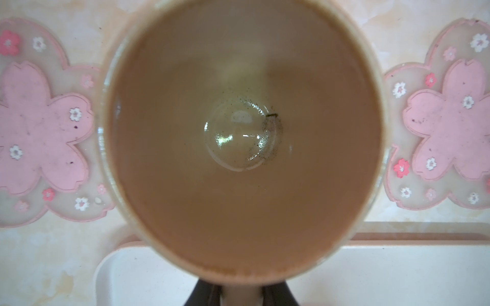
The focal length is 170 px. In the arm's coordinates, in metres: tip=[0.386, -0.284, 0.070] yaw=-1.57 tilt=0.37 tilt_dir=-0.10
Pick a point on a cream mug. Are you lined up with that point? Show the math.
Cream mug: at (242, 116)
Where the gripper would land: (237, 206)
Offset right in the picture ≈ 0.003 m
Offset up in the picture ≈ 0.071 m
Picture right, in the arm's axes = (cos(yaw), sin(yaw)) = (cos(-1.57), sin(-1.57)) = (0.001, -1.000)
Picture up, in the arm's axes = (-sin(yaw), cos(yaw)) = (1.000, 0.001)
Move = offset right × picture right + offset up × picture up = 0.003 × (0.001, -1.000) + 0.071 × (1.000, 0.001) = (0.071, -0.003) m
Target = tip + move = (0.386, -0.284) + (0.071, -0.003) = (0.457, -0.287) m
Length of the move = √(0.071² + (-0.003)²) = 0.071 m
Lined up (within 0.02 m)? 0.071 ≥ 0.02, so no
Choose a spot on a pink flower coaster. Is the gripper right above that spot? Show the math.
Pink flower coaster: at (439, 99)
Where the gripper would land: (237, 206)
Offset right in the picture ≈ 0.173 m
Offset up in the picture ≈ 0.086 m
Picture right, in the arm's axes = (cos(yaw), sin(yaw)) = (cos(-1.57), sin(-1.57)) = (0.001, -1.000)
Picture up, in the arm's axes = (-sin(yaw), cos(yaw)) = (1.000, 0.001)
Move = offset right × picture right + offset up × picture up = 0.173 × (0.001, -1.000) + 0.086 × (1.000, 0.001) = (0.086, -0.173) m
Target = tip + move = (0.386, -0.284) + (0.086, -0.173) = (0.472, -0.457) m
Length of the move = √(0.086² + (-0.173)²) = 0.193 m
Lined up (within 0.02 m)? 0.193 ≥ 0.02, so no
